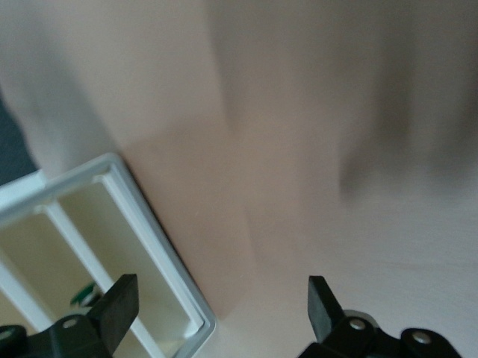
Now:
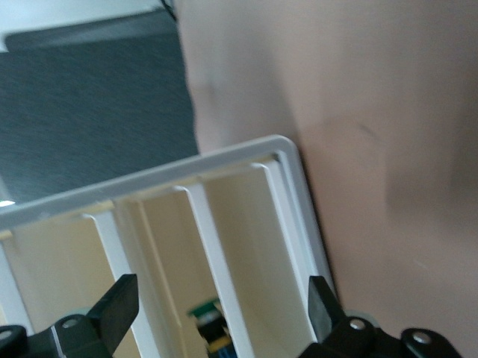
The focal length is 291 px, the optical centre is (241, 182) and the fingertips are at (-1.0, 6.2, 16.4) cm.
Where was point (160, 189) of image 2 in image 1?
[22, 213]
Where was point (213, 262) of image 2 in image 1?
[85, 258]
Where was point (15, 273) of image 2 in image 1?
out of view
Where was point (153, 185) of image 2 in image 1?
[16, 211]
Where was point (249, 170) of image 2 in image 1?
[92, 182]
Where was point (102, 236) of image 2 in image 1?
out of view
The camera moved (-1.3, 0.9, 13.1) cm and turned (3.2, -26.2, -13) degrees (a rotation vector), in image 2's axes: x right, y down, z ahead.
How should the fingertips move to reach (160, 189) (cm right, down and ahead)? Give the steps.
Match in image 1: (22, 213)
Lens distortion: small, but the parallax is too slight for a reliable depth
Estimated depth: about 20.9 cm
Right of the camera = (x - centre x) * depth / focal length = (160 - 241) * 20.9 / 291 = -5.8 cm
Down from the camera = (y - centre y) * depth / focal length = (189 - 182) * 20.9 / 291 = 0.5 cm
Offset = (right, down, depth) - fingertips = (-5.8, 0.5, 20.9) - (-1.0, 6.2, 16.4) = (-4.8, -5.7, 4.5) cm
Between the fingers? no
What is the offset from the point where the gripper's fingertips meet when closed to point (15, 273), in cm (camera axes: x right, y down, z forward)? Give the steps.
Match in image 1: out of view, so can't triangulate
Estimated depth: about 19.2 cm
Right of the camera: about -15.1 cm
Down from the camera: about 6.1 cm
Offset = (right, down, depth) - fingertips = (-15.1, 6.1, 19.2) - (-1.0, 6.2, 16.4) = (-14.1, -0.1, 2.8) cm
Between the fingers? no
